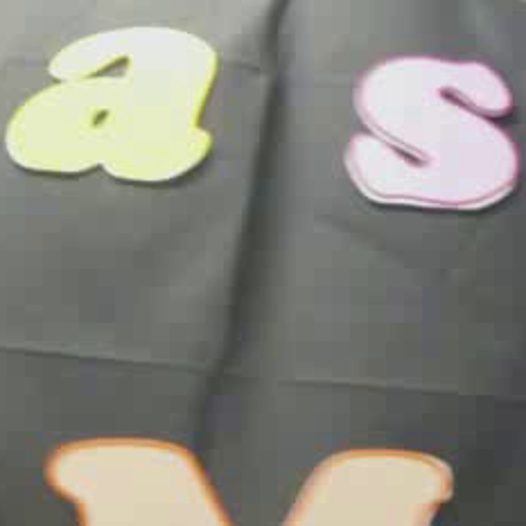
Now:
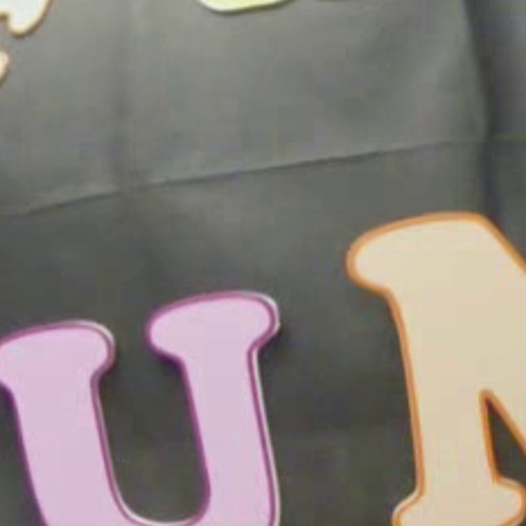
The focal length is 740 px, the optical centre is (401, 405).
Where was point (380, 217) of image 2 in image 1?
[91, 429]
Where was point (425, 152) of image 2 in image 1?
[153, 370]
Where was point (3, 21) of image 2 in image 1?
out of view
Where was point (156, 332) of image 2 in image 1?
out of view
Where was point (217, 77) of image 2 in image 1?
out of view
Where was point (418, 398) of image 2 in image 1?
out of view
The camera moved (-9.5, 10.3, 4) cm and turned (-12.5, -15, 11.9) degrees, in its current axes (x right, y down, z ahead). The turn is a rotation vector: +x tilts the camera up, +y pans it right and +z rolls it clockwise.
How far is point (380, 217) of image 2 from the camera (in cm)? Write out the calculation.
Match in image 1: (91, 429)
Lens distortion: too large to triangulate
Estimated depth ≈ 62.3 cm
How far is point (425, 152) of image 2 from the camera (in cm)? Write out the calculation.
Match in image 1: (153, 370)
Lens distortion: too large to triangulate
Estimated depth ≈ 62.3 cm
